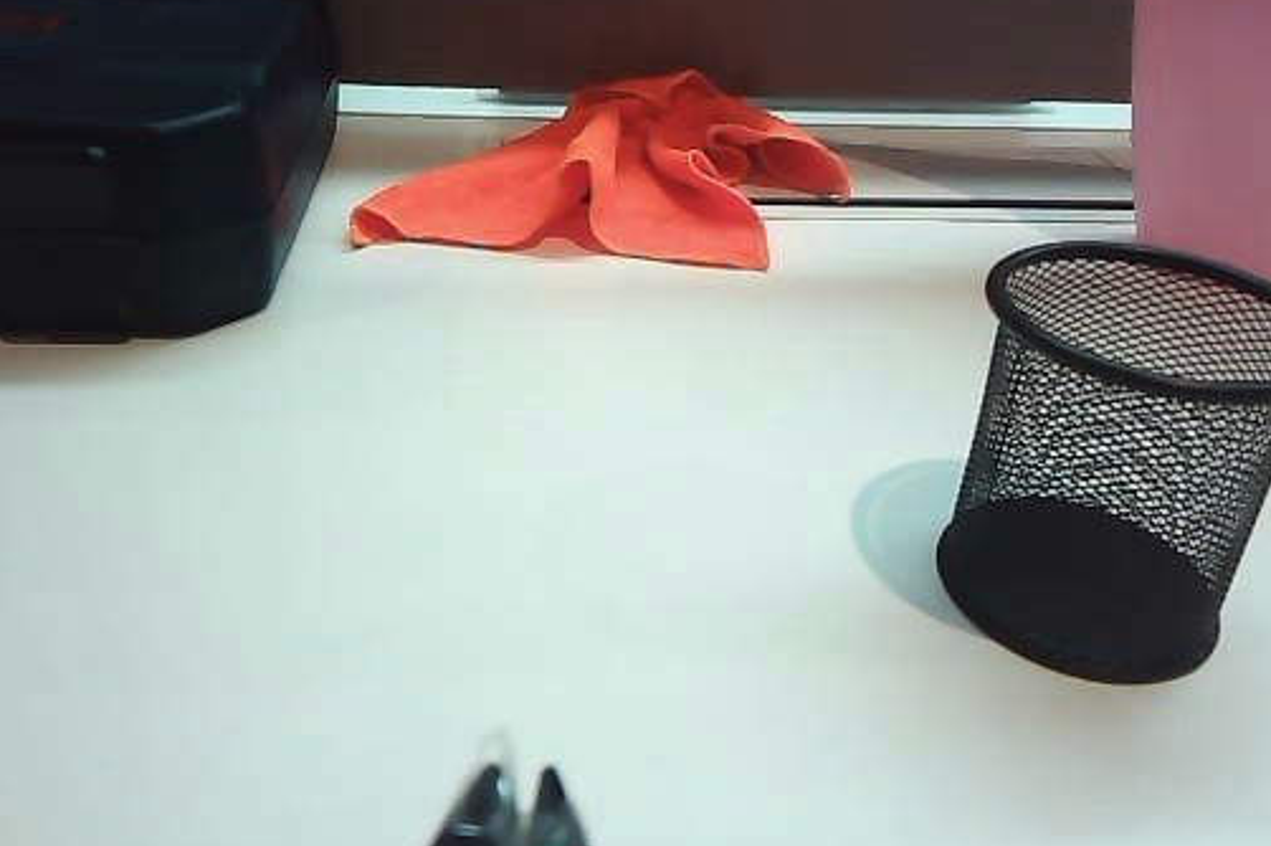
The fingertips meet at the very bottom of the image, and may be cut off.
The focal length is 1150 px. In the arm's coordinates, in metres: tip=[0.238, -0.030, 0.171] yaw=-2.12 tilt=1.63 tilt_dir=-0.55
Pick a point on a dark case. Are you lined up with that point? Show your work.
Dark case: at (51, 150)
Spot straight below the gripper: below the picture
Gap right in the picture ≈ -0.200 m
Gap up in the picture ≈ 0.338 m
Picture right, in the arm's axes = (cos(yaw), sin(yaw)) = (cos(-2.12), sin(-2.12)) = (-0.522, -0.853)
Picture up, in the arm's axes = (-sin(yaw), cos(yaw)) = (0.853, -0.522)
Move = gap right × picture right + gap up × picture up = -0.200 × (-0.522, -0.853) + 0.338 × (0.853, -0.522) = (0.393, -0.006) m
Target = tip + move = (0.238, -0.030) + (0.393, -0.006) = (0.631, -0.036) m
Distance to move = √(0.393² + (-0.006)²) = 0.393 m
Lined up (within 0.02 m)? 0.393 ≥ 0.02, so no
